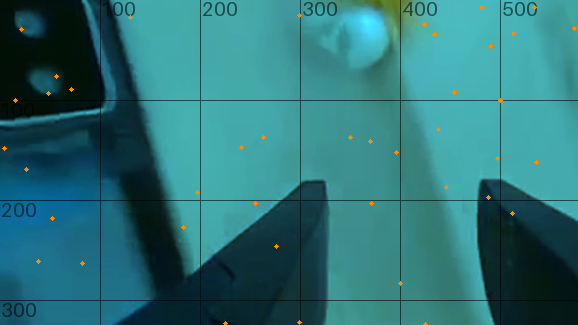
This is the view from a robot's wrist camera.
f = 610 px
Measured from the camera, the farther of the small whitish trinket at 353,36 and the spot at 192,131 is the spot at 192,131.
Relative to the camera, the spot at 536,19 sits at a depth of 14 cm.
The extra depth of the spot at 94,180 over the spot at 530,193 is 8 cm.
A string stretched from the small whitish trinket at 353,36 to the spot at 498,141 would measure 5 cm.
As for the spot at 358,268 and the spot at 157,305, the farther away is the spot at 358,268.
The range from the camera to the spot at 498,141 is 15 cm.
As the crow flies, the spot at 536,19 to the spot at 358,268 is 9 cm.
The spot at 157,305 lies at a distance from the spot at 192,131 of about 14 cm.
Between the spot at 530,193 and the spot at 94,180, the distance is 15 cm.
